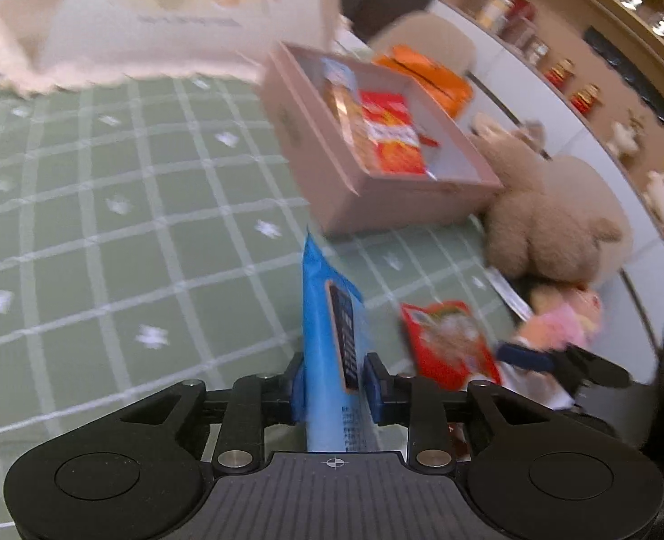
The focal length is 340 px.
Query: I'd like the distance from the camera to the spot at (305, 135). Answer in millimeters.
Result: Its depth is about 261 millimeters.
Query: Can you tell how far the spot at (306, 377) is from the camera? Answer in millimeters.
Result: Somewhere near 123 millimeters.
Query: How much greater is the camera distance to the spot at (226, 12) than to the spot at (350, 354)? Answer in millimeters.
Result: It's 156 millimeters farther away.
